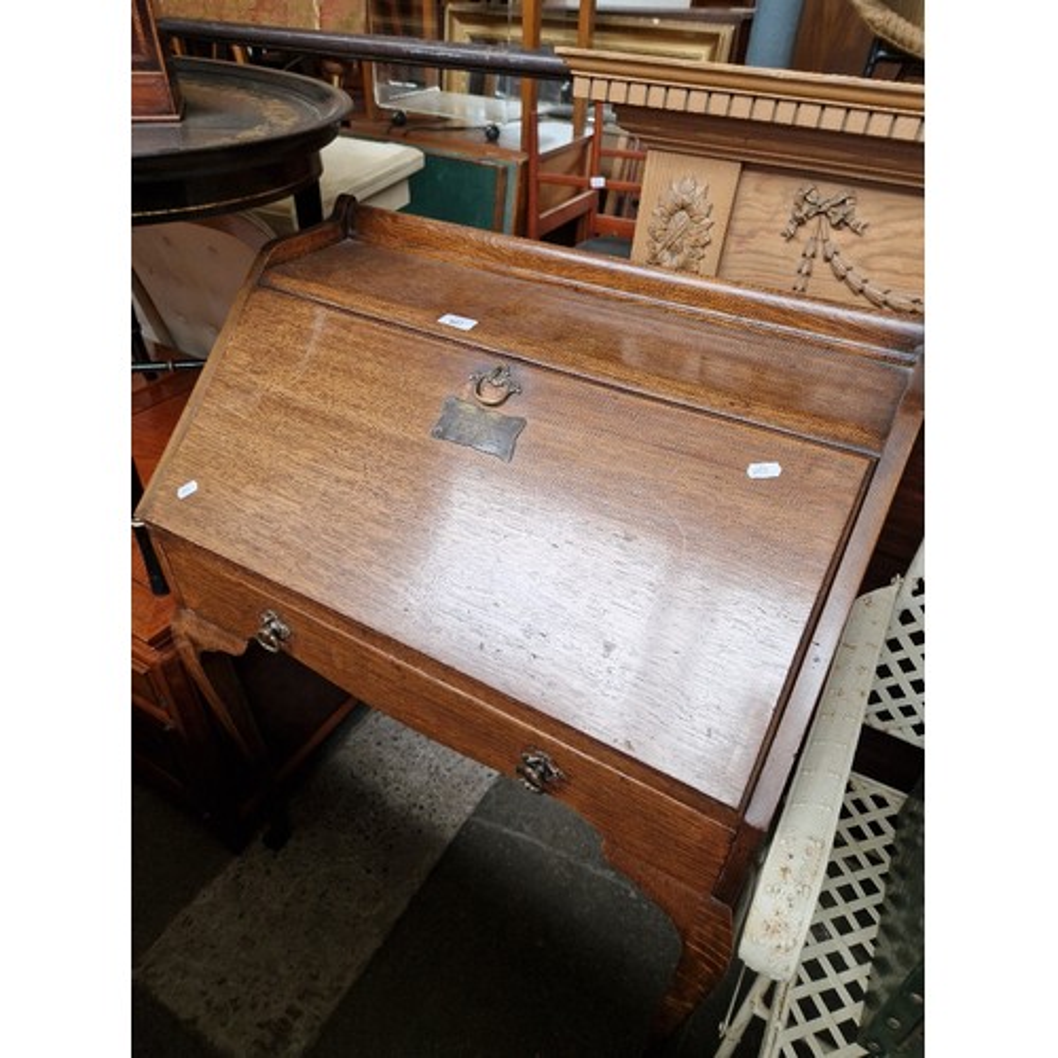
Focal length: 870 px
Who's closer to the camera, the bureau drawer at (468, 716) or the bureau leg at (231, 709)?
It looks like the bureau drawer is nearer.
